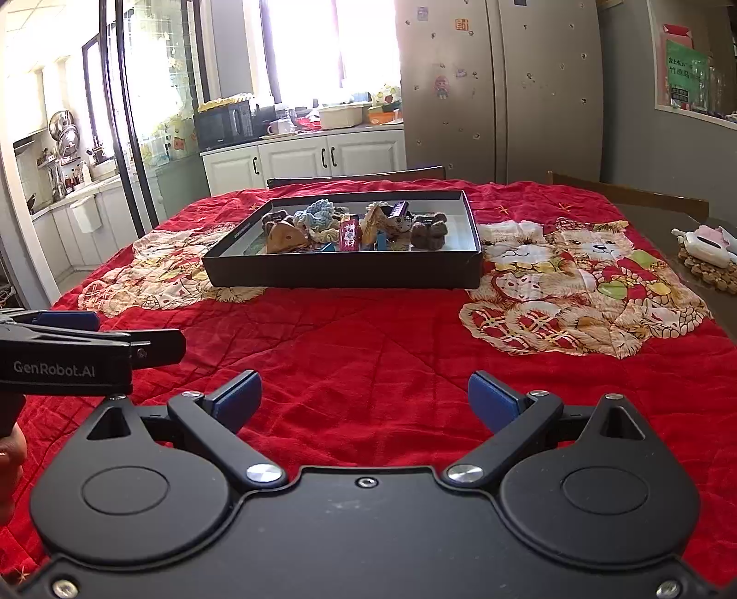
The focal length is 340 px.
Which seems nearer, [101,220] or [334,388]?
[334,388]

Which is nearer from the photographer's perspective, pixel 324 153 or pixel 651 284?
pixel 651 284

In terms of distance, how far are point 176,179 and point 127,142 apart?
0.510 m

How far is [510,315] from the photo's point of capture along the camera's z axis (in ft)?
0.983

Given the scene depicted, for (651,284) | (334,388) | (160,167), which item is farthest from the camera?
(160,167)

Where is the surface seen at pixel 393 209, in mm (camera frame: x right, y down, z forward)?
(38, -115, 480)

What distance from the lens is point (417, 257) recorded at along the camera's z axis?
1.100 ft

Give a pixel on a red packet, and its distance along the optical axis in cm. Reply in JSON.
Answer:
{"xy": [349, 235], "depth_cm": 43.0}

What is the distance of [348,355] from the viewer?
279mm

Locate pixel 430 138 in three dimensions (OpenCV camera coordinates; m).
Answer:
(0.277, -0.662, 1.373)

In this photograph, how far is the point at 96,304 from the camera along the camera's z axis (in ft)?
1.317

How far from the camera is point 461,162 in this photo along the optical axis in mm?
1398

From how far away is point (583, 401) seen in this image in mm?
200

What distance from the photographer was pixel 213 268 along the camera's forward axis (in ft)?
1.283

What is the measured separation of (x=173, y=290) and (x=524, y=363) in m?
0.413

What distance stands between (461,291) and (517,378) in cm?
12.8

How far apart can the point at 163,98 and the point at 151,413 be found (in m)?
2.539

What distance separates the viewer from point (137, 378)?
0.868 feet
